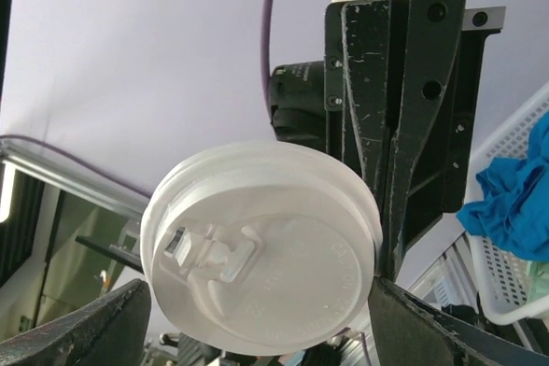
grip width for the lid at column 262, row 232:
0.080 metres
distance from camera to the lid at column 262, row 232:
0.127 metres
